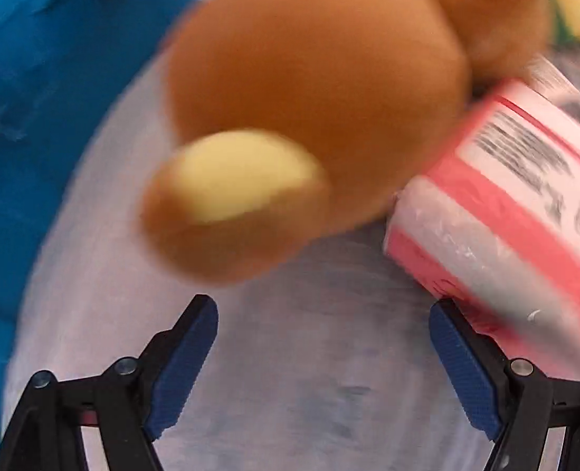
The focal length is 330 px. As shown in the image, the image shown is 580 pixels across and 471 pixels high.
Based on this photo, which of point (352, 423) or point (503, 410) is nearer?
point (503, 410)

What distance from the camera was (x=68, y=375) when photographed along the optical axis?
141mm

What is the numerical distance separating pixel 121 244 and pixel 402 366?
0.16m

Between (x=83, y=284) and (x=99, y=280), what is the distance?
0.01 m

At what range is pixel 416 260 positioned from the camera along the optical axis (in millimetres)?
102

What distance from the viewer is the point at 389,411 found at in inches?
4.30

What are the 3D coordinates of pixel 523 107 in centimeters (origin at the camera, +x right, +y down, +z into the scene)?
(8.9, -4.8, 9.4)

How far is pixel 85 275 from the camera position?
165mm

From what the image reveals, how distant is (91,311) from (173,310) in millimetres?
58

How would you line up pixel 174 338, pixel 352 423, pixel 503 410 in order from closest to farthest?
1. pixel 503 410
2. pixel 174 338
3. pixel 352 423

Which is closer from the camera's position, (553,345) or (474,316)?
(553,345)

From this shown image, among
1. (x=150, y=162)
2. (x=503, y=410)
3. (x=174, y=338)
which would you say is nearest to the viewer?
(x=503, y=410)

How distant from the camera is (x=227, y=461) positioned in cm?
11.2

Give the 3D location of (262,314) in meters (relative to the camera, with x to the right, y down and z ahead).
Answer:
(-0.012, 0.034, 0.136)

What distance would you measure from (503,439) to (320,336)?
3.35 inches

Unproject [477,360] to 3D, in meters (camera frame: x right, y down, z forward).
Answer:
(0.050, 0.035, 0.073)

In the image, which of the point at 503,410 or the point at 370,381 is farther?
the point at 370,381

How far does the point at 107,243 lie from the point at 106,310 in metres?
0.04

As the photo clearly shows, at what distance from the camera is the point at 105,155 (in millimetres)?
203

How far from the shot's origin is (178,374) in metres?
0.08

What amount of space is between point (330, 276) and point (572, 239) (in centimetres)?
9.6

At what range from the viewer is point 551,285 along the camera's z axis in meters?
0.07

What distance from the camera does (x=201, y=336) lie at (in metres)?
0.10
